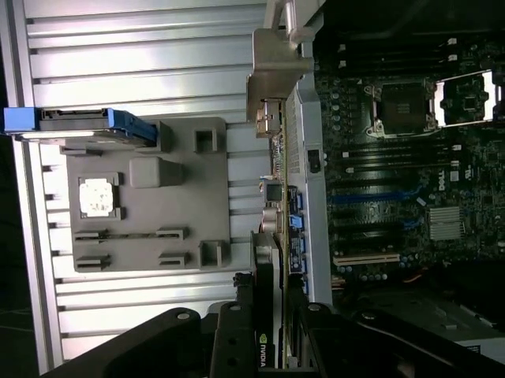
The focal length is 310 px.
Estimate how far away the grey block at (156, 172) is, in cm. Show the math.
Real size ~ 2.8 cm
Opposite edges: (156, 156), (156, 187)
Size in the image = 187 - 156 = 31 px
Distance from the camera = focal length * real size / size in the image = 310 * 2.8 / 31 = 28.0 cm
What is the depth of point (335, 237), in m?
0.421
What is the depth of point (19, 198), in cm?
43.1
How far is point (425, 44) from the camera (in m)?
0.405
